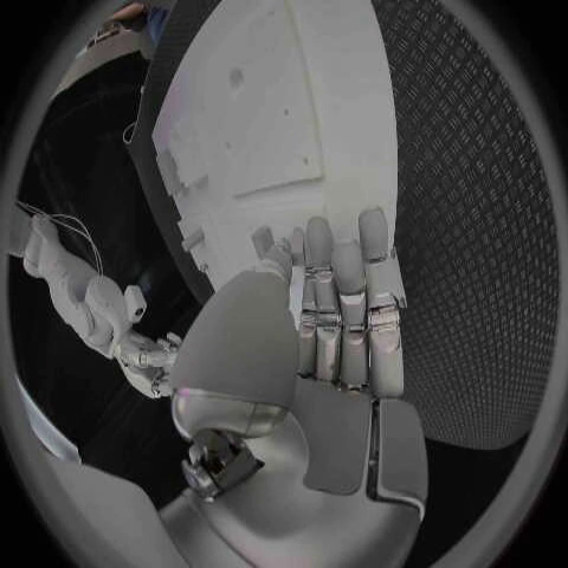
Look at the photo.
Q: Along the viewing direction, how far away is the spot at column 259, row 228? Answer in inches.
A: About 6.1 in from the camera.
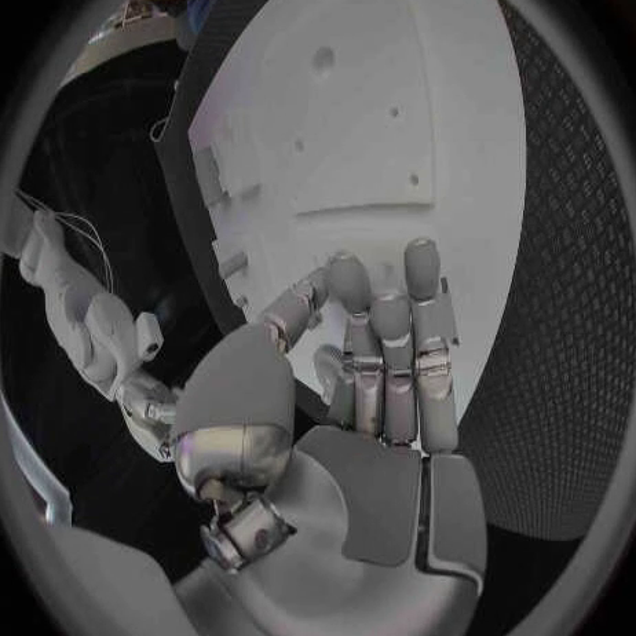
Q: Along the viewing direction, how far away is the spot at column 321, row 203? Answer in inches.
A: About 5.0 in from the camera.
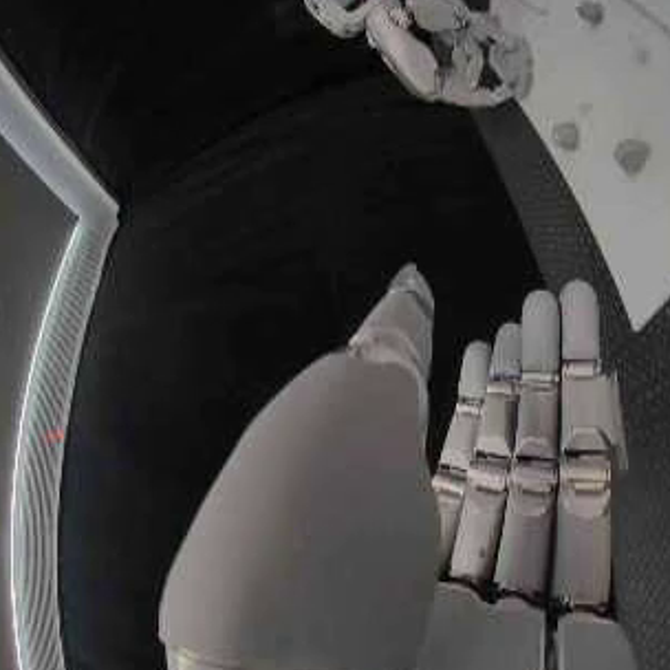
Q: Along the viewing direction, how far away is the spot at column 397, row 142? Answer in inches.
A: About 44.1 in from the camera.
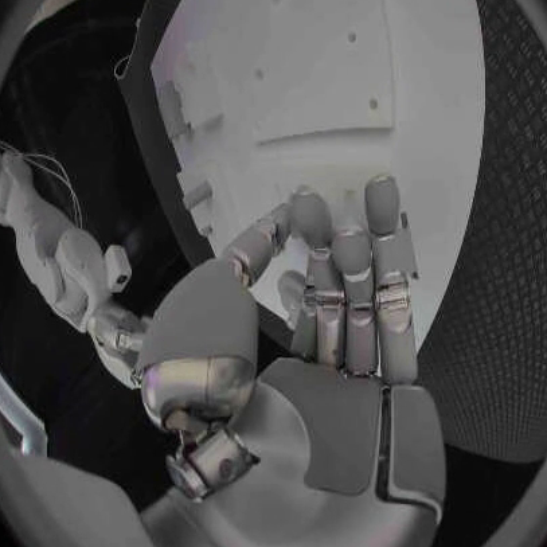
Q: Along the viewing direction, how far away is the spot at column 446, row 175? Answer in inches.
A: About 2.6 in from the camera.
